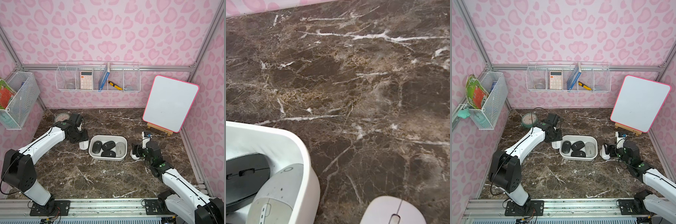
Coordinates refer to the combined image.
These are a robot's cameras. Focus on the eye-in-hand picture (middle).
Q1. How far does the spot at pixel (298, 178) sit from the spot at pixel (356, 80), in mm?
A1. ~168 millimeters

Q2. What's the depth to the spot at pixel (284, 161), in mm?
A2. ~279 millimeters

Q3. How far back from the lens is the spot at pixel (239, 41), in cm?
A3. ~49.9 centimeters

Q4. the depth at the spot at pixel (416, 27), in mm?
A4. ~364 millimeters

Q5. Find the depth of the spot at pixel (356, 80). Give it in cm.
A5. ~33.6 centimeters

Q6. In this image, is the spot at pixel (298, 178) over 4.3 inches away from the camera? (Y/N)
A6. Y

